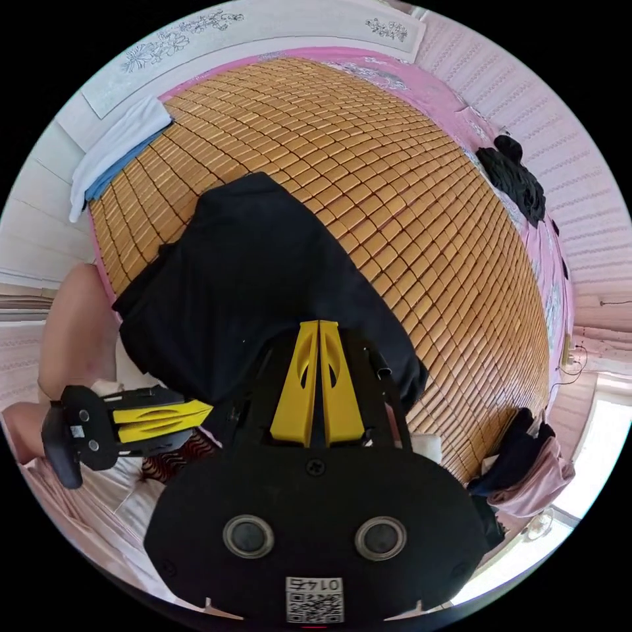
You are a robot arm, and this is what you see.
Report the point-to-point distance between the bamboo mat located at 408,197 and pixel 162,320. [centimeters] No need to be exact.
34 cm
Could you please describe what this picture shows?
A fisheye view shows two black grippers with yellow jaws near a dark piece of fabric on a tiled-looking mat that covers a bed, with other clothes lying around the edges.
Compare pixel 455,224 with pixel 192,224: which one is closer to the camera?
pixel 192,224
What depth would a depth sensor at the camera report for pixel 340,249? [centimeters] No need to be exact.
18 cm
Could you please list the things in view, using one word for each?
Mat, clothing, grippers, bed, person, wall
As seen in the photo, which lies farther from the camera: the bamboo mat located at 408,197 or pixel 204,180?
the bamboo mat located at 408,197
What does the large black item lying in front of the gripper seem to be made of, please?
It seems to be made of fabric.
